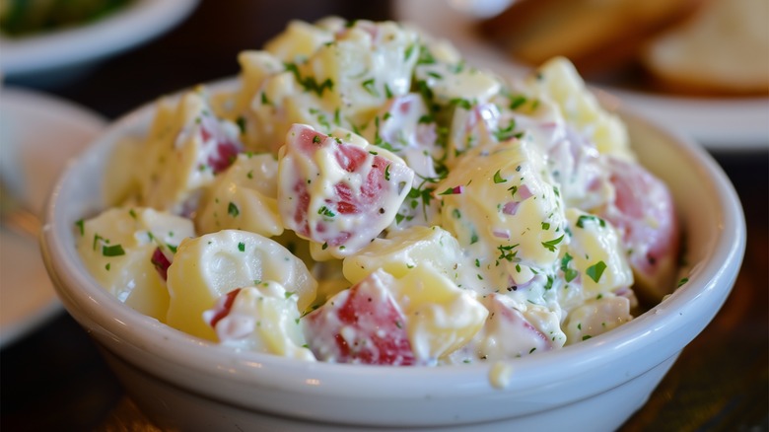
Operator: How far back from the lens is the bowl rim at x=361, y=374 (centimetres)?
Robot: It's roughly 24.4 centimetres from the lens.
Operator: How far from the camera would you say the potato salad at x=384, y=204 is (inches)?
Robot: 10.9 inches, roughly.
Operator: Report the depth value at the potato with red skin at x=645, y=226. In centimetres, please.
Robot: About 31.8 centimetres.
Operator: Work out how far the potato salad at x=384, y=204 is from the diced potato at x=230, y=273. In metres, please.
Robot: Just about 0.037 metres.
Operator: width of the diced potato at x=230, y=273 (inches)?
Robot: Looks like 1.1 inches.
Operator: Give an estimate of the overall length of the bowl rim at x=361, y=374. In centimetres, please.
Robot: I'd say 13.5 centimetres.
